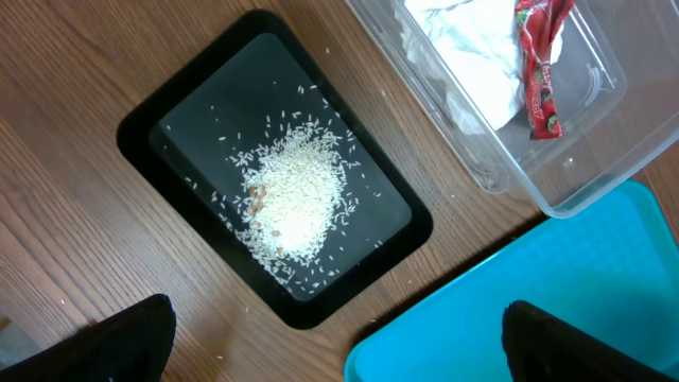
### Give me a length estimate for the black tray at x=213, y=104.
11.6 in end to end.

